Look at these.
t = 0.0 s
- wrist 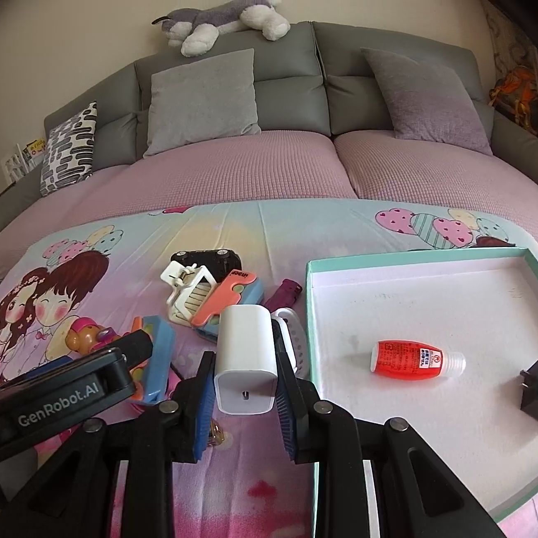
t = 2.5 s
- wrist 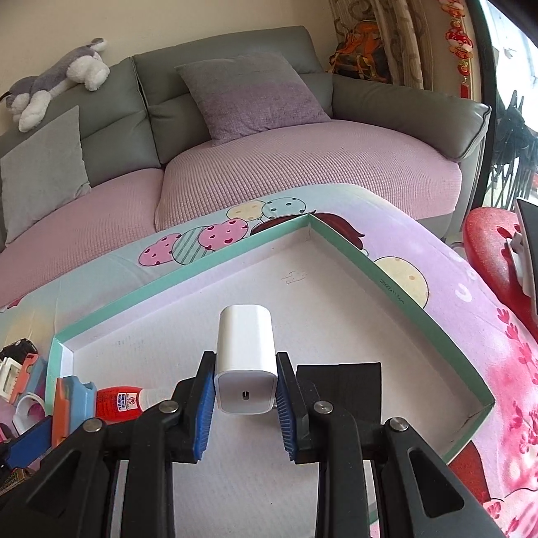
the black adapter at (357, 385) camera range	4.8 in
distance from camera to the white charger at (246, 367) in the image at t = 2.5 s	4.0 in
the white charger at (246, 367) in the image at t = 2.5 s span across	1.0 in
